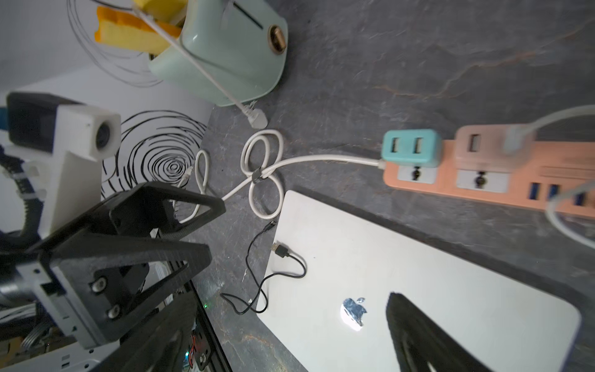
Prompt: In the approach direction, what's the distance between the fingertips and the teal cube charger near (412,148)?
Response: Looks like 0.108m.

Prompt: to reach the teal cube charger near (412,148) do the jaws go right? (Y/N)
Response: Y

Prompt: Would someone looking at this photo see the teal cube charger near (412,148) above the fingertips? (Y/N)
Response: Y.

